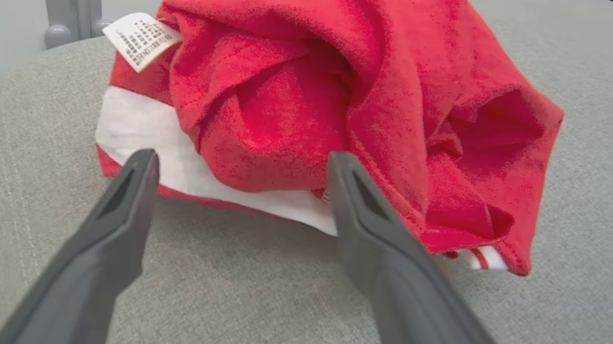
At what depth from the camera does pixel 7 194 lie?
251mm

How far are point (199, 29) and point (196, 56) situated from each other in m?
0.011

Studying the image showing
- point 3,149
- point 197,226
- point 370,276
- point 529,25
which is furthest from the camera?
point 529,25

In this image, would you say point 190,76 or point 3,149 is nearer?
point 190,76

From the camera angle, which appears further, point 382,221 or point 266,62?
point 266,62

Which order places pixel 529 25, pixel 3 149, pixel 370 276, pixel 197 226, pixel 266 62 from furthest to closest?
pixel 529 25 → pixel 3 149 → pixel 197 226 → pixel 266 62 → pixel 370 276

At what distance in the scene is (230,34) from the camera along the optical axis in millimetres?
159

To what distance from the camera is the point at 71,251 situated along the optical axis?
7.3 cm

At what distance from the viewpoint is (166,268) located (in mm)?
215

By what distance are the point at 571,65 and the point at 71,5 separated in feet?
2.091

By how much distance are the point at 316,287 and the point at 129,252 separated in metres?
0.148

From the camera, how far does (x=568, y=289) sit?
0.840ft

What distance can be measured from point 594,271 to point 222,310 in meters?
0.208

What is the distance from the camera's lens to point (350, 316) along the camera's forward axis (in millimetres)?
215

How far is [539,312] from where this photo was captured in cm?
23.9

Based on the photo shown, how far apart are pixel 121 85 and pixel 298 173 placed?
4.03 inches

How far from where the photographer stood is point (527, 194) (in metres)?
0.209

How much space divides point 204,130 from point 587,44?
53.6 cm

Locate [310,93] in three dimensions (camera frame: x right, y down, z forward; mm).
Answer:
(1, -30, 163)

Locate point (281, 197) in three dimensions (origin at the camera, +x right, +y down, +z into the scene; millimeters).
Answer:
(-11, 11, 188)

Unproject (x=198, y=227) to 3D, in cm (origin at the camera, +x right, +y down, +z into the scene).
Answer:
(-5.9, 3.1, 23.2)

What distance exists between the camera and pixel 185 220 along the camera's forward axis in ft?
0.766

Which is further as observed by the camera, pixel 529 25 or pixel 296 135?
pixel 529 25
